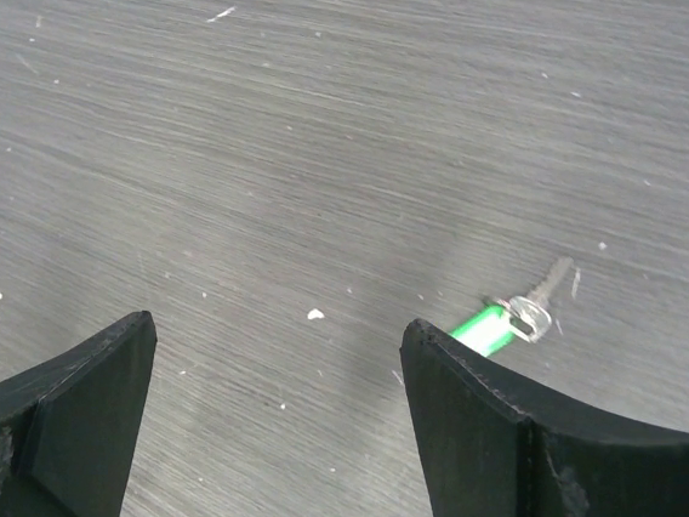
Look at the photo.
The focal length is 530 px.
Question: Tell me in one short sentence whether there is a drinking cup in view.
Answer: No, there is no drinking cup in view.

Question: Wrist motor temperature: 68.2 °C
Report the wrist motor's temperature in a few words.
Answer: It is 68.2 °C.

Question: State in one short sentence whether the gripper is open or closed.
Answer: The gripper is open.

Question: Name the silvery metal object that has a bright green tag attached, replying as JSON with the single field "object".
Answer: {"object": "key"}

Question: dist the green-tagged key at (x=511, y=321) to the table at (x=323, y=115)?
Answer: Best guess: 18.0 centimeters.

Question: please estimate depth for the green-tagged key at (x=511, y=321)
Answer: Around 31.2 centimeters.

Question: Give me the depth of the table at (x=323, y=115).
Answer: It's roughly 36.3 centimeters from the lens.

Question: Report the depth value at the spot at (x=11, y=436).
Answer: Around 6.9 centimeters.

